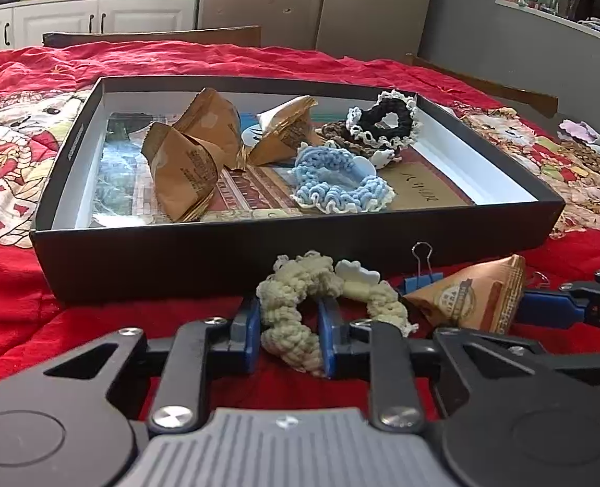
I want to know how far the spot at pixel column 171, row 63 is from the camera. Measure in inches. No need to be exact. Write numbers in words.
Eighteen inches.
Tell me how far into the scene the spot at pixel column 572, row 177 sits, measured from the camera. Measure in inches. No need to be exact. Write numbers in words.
Fifteen inches.
I want to know how far the spot at pixel column 564, row 159 is from the camera. Measure in inches. No need to be exact. Write numbers in words.
Seventeen inches.
Distance, the spot at pixel column 171, row 63 to the spot at pixel column 360, row 287 in inches? No need to be exact. Write numbers in words.
Sixteen inches.
Can you tell me whether the spot at pixel column 81, row 363 or the spot at pixel column 127, row 72 is closer to the camera?
The spot at pixel column 81, row 363.
The spot at pixel column 360, row 287: less than 4 inches from camera?
No.
How far away from the viewer does the spot at pixel column 343, row 36 sit in inches? No need to be exact. Write numbers in words.
Fifty-four inches.
